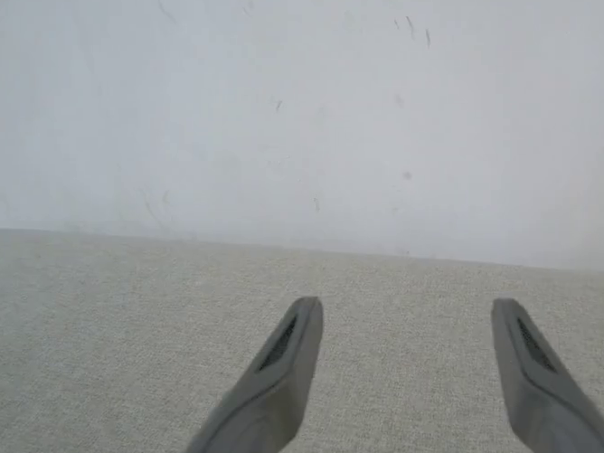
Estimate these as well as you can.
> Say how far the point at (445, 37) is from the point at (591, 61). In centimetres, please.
15.0
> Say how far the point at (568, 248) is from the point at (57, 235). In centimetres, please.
63.2
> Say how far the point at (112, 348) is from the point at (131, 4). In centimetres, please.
43.0
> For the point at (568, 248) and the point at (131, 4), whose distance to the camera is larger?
point at (131, 4)
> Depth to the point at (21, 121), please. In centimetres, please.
76.1
